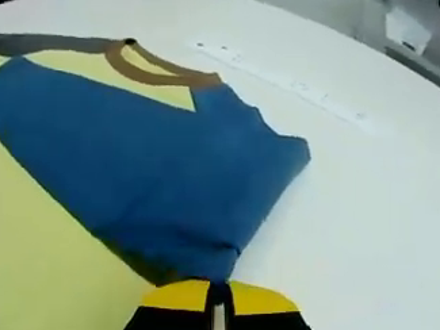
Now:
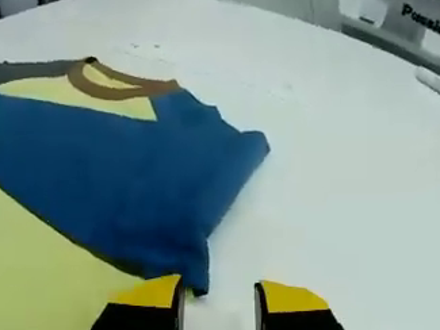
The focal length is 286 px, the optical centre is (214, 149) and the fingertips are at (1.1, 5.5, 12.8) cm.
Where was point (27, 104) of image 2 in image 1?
[59, 76]
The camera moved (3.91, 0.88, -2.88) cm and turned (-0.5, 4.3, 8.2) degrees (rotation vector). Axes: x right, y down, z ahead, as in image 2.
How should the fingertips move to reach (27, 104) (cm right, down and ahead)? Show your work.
In image 1: (59, 76)
Lens distortion: too large to triangulate
Depth ≈ 23.7 cm
Right of the camera ≈ -18.5 cm
Down from the camera ≈ -4.4 cm
Offset = (right, down, depth) - fingertips = (-18.5, -4.4, 23.7) - (1.1, 5.5, 12.8) = (-19.6, -9.9, 10.9) cm
Between the fingers? no
